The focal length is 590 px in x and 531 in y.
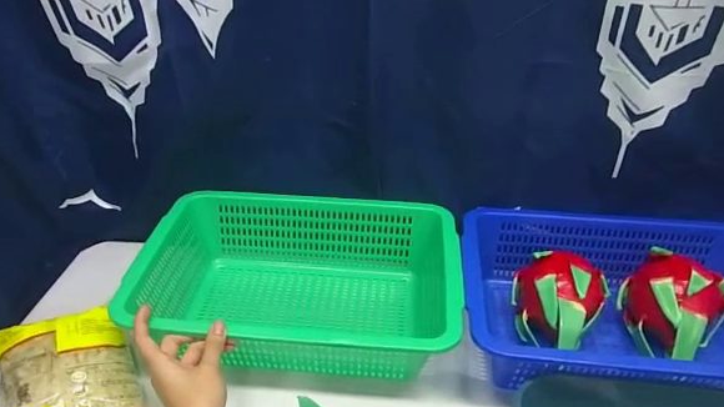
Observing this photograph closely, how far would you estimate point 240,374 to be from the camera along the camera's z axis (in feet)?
2.034

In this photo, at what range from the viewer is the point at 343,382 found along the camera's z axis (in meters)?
0.618

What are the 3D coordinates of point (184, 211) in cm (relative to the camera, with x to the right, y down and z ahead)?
(-21.9, 1.1, 72.4)

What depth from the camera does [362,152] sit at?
715mm

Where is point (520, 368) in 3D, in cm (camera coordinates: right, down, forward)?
(15.6, 18.0, 57.7)

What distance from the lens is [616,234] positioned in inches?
29.73

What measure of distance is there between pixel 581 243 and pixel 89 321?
59.3 cm

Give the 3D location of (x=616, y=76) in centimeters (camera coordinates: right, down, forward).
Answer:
(25.6, -14.1, 62.8)

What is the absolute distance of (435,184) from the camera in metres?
0.743

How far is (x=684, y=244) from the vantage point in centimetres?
73.7

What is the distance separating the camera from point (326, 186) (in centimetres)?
75.4

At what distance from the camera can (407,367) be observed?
604 millimetres

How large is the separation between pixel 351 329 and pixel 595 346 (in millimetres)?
279

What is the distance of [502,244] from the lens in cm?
76.1

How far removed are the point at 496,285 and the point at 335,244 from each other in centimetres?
21.4
